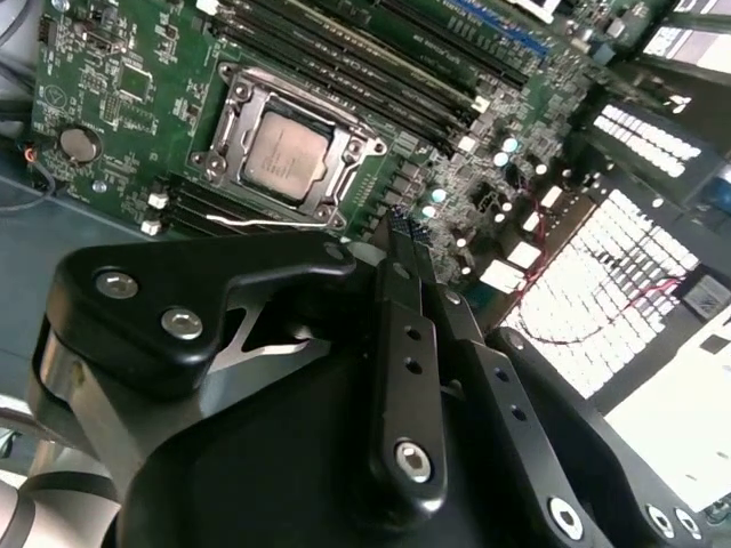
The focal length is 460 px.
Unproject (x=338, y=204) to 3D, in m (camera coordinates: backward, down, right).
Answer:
(-0.283, -0.042, -0.016)

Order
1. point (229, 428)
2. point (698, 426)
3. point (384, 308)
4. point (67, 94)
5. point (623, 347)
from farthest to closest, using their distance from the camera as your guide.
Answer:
point (698, 426) → point (67, 94) → point (623, 347) → point (384, 308) → point (229, 428)

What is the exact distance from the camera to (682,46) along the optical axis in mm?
216

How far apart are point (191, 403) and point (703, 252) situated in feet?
0.62

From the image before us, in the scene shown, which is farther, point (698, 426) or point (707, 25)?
point (698, 426)

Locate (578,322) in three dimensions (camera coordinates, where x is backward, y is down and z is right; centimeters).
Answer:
(-21.9, 2.5, 10.4)

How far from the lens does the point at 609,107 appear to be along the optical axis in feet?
0.77

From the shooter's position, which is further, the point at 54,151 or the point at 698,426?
the point at 698,426

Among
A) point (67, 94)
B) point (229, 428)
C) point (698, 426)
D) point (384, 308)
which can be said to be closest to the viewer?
point (229, 428)

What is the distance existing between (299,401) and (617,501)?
0.06m

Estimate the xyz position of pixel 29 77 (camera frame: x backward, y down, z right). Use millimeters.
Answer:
(-265, -115, -198)

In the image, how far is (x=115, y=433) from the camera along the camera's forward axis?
66 millimetres

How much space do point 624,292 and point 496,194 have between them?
0.334 feet

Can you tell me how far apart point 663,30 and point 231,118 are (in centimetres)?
23.0

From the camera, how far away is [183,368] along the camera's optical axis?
68mm

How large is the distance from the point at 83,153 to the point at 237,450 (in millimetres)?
272

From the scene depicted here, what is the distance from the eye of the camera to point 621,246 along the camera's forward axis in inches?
8.45

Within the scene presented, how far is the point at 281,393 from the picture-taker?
0.244ft

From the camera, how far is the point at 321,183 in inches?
10.73

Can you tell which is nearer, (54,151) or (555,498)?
(555,498)

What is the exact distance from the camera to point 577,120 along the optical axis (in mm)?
256

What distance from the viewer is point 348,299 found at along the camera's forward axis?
110 millimetres

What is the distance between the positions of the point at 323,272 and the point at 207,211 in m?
0.21
